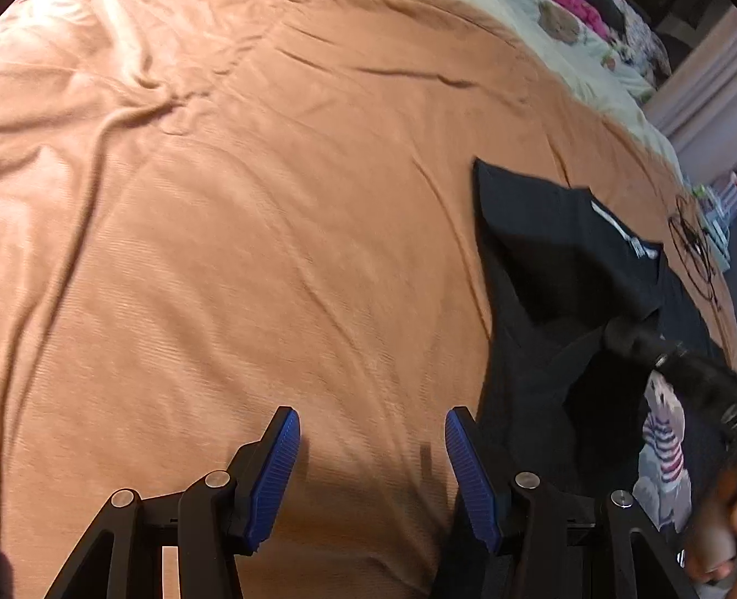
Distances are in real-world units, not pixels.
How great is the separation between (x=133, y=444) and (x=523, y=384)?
0.693 feet

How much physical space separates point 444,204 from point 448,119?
0.138 m

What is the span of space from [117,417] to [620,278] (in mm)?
420

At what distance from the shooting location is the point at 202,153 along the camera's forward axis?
20.1cm

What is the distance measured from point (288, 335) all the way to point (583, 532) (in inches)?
5.77

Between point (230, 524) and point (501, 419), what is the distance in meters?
0.154

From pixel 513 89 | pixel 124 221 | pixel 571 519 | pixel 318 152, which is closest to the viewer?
pixel 571 519

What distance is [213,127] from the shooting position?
0.215m

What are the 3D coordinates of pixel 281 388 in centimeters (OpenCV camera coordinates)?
(-4.0, 4.1, 14.9)

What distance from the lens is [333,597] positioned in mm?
107

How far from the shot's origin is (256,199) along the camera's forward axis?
19.5 cm

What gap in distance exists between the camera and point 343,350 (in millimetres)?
168

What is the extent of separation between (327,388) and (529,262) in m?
0.180

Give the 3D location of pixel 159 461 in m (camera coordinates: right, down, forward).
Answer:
(-0.092, 0.069, 0.115)

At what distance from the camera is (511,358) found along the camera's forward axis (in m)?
0.189

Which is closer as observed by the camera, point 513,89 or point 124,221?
point 124,221

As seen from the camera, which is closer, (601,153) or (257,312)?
(257,312)

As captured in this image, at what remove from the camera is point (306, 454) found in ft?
0.451

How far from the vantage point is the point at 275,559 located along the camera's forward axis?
11.0 centimetres

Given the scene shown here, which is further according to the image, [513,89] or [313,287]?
[513,89]

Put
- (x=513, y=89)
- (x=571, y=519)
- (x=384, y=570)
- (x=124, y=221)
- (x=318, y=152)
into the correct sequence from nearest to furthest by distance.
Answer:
(x=571, y=519), (x=384, y=570), (x=124, y=221), (x=318, y=152), (x=513, y=89)

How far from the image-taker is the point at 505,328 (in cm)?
19.9

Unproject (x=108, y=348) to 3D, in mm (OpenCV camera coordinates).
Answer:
(-127, 21, 128)
